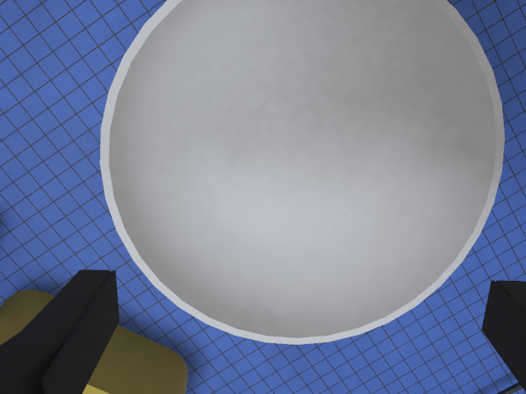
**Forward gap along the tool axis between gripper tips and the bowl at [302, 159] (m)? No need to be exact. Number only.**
0.10

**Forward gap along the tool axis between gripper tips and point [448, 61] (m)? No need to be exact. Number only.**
0.08

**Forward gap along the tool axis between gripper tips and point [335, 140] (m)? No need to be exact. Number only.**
0.11

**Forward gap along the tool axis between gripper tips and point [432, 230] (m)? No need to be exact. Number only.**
0.08

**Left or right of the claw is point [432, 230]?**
right

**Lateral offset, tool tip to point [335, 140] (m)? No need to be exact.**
0.02 to the right

